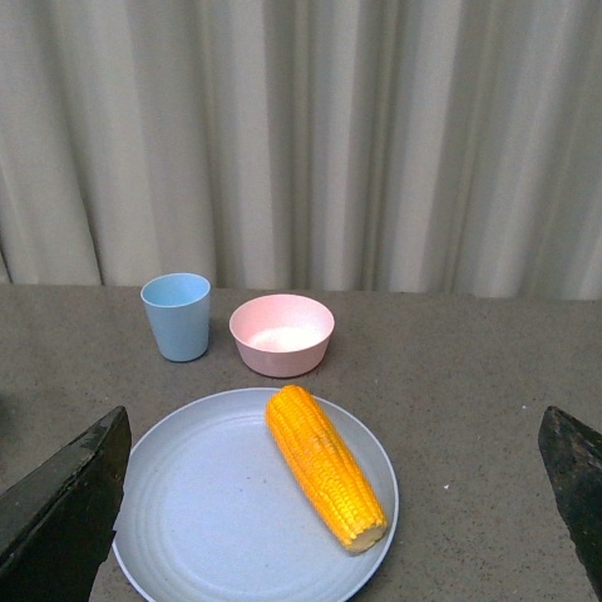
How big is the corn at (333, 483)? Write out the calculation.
Physical span ≈ 15.1 cm
Opposite edges: (278, 392), (371, 545)
Span in the image = √((371 − 278)² + (545 − 392)²) = 179 px
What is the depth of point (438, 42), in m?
0.565
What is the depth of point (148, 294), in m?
0.572
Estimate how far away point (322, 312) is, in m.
0.601
